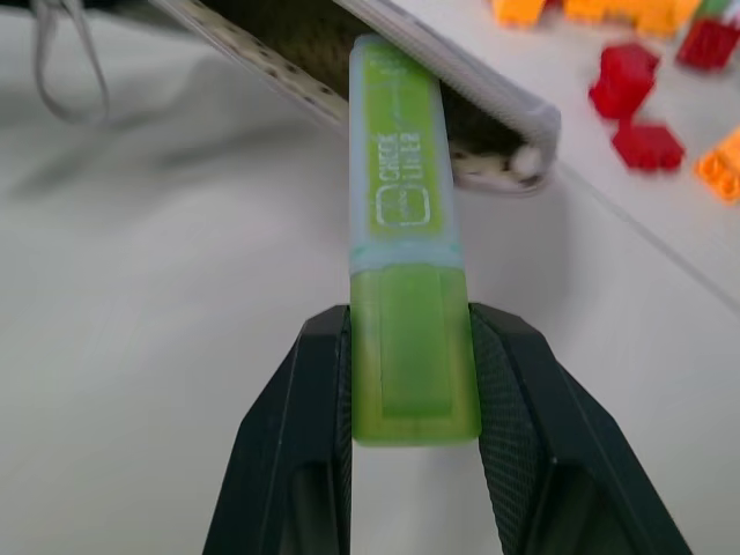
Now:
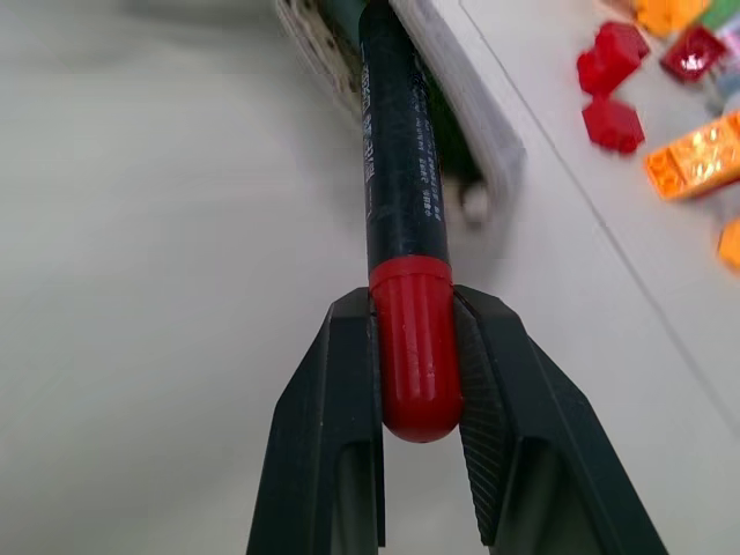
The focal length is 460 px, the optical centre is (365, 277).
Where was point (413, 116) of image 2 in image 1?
moved
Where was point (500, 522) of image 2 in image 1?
on the gripper
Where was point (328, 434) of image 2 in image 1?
on the gripper
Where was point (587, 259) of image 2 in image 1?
[665, 297]
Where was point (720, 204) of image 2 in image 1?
out of view
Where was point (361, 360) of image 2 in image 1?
on the gripper
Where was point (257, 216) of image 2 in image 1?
hidden
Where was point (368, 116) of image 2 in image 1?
moved
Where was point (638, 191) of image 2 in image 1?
[697, 204]
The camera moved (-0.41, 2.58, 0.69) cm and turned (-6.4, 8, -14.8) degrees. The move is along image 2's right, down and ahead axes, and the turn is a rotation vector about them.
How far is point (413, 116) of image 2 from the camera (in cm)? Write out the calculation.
In image 1: it moved, so can't triangulate
Estimated depth: about 11.6 cm
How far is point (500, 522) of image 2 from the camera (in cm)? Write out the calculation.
In image 1: it moves with the camera, so can't triangulate
Estimated depth: about 6.6 cm
